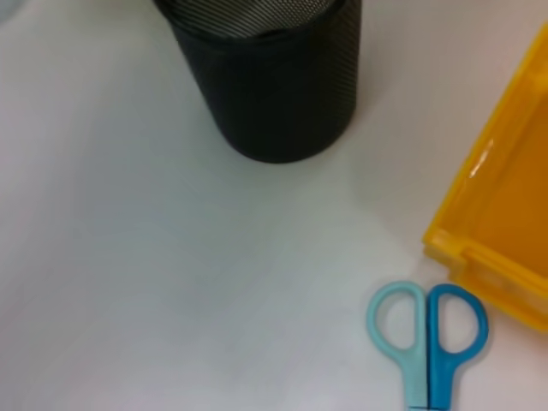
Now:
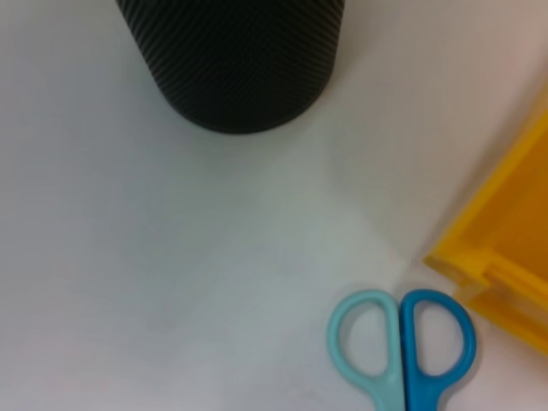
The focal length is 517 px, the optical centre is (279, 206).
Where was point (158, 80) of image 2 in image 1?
[218, 124]
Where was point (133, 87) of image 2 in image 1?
[196, 131]
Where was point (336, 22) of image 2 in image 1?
[354, 71]
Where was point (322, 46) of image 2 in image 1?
[344, 90]
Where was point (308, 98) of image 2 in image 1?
[337, 131]
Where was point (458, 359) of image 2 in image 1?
[473, 340]
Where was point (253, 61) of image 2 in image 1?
[289, 105]
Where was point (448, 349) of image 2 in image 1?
[463, 331]
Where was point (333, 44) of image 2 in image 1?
[354, 87]
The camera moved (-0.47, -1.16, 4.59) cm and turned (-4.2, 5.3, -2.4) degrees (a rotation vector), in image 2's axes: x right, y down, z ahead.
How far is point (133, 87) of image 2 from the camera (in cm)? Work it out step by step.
Match in image 1: (196, 131)
Lens distortion: small
With the camera's turn undone = (196, 131) rotated by (4.2, -5.3, 2.4) degrees = (149, 85)
Parallax in x = 149 - 133 = 16 px
Pixels from centre = 149 - 279 = -130 px
Depth = (focal length * move right - pixels from centre * move ahead) / parallax = (517 * (-0.47) - (-130) * 4.59) / 16 = (-242.99 - (-596.7)) / 16 = 353.71 / 16 = 22.1 cm
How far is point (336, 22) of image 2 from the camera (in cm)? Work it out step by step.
Match in image 1: (354, 71)
Lens distortion: small
With the camera's turn undone = (354, 71) rotated by (4.2, -5.3, 2.4) degrees = (313, 34)
Parallax in x = 313 - 336 = -23 px
Pixels from centre = 313 - 279 = 34 px
Depth = (focal length * move right - pixels from centre * move ahead) / parallax = (517 * (-0.47) - 34 * 4.59) / (-23) = (-242.99 - 156.06) / (-23) = -399.05 / (-23) = 17.4 cm
